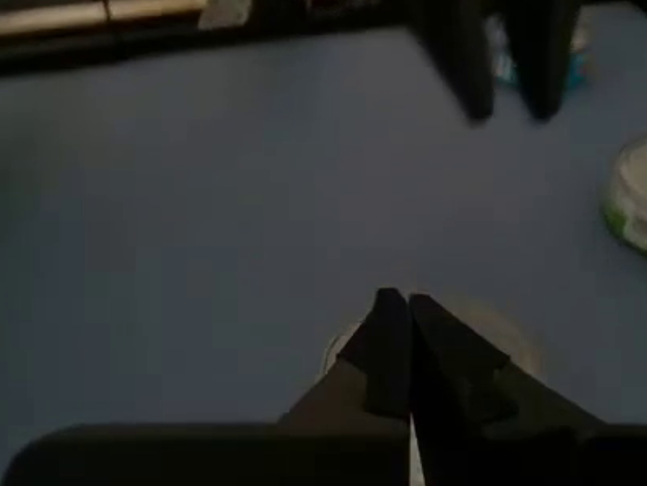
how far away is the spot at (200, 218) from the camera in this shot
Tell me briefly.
Somewhere near 34.4 centimeters.
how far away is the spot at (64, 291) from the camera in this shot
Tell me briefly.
Close to 31.2 centimeters.
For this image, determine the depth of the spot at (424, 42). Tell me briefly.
Approximately 17.1 centimeters.
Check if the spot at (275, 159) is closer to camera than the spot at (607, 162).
no
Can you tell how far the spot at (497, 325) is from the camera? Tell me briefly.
Roughly 25.2 centimeters from the viewpoint.
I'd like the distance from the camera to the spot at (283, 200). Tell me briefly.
Its depth is about 34.5 centimeters.
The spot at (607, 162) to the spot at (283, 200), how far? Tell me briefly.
Estimated: 21.8 centimeters.
